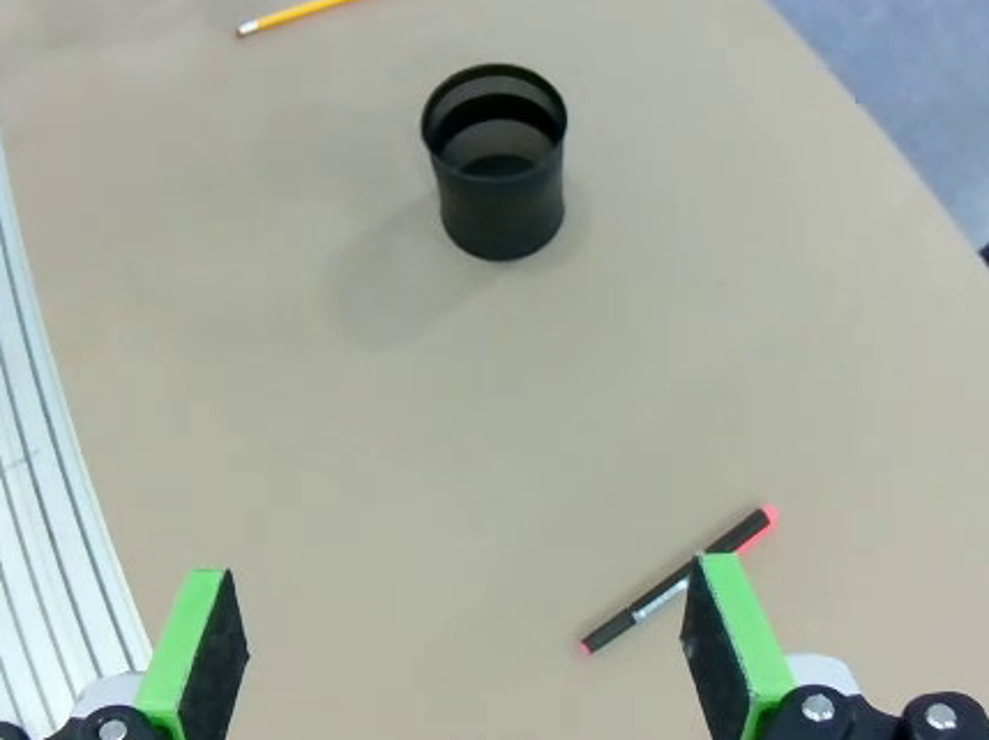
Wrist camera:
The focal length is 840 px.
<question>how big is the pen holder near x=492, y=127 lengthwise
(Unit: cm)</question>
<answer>Approximately 12.0 cm.</answer>
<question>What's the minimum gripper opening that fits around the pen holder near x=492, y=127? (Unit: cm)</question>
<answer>7.2 cm wide.</answer>
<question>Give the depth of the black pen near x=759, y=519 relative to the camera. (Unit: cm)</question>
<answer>45.0 cm from the camera.</answer>
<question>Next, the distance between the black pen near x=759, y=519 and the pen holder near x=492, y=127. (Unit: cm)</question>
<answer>Estimated: 29.1 cm.</answer>
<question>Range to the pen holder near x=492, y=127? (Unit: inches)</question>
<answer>It's roughly 20.5 in from the lens.</answer>
